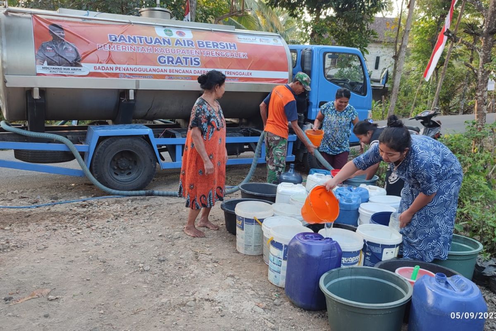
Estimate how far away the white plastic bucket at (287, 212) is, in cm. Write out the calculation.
Opposite edges: (272, 207), (300, 213)
Physical size ≈ 29.1 cm
Apparent size = sqrt((300 - 272)^2 + (213 - 207)^2) = 29 px
Focal length ≈ 380 px
Depth = focal length * physical size / apparent size = 380 * 29.1 / 29 = 381.3 cm
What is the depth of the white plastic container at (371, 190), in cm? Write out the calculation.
Opposite edges: (360, 186), (385, 190)
Physical size ≈ 28.4 cm
Apparent size = sqrt((385 - 360)^2 + (190 - 186)^2) = 25 px
Depth = focal length * physical size / apparent size = 380 * 28.4 / 25 = 431.7 cm
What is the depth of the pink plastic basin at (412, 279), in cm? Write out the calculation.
Opposite edges: (394, 272), (434, 275)
Physical size ≈ 29.5 cm
Apparent size = sqrt((434 - 394)^2 + (275 - 272)^2) = 40 px
Depth = focal length * physical size / apparent size = 380 * 29.5 / 40 = 280.2 cm
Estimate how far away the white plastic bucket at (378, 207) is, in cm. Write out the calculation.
Opposite edges: (358, 218), (396, 209)
Physical size ≈ 37.8 cm
Apparent size = sqrt((396 - 358)^2 + (218 - 209)^2) = 39 px
Depth = focal length * physical size / apparent size = 380 * 37.8 / 39 = 368.3 cm
